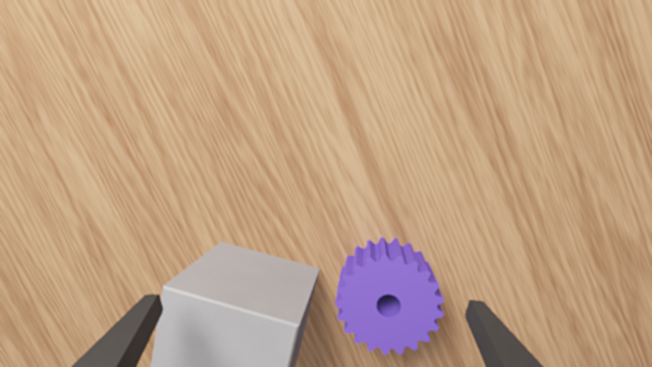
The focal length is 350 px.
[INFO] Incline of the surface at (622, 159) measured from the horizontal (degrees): 0
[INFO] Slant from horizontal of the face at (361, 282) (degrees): 0
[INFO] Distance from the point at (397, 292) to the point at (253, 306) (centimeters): 6
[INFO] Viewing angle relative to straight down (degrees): 11
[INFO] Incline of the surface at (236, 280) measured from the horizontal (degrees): 90
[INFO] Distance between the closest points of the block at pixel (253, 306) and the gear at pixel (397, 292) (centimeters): 1
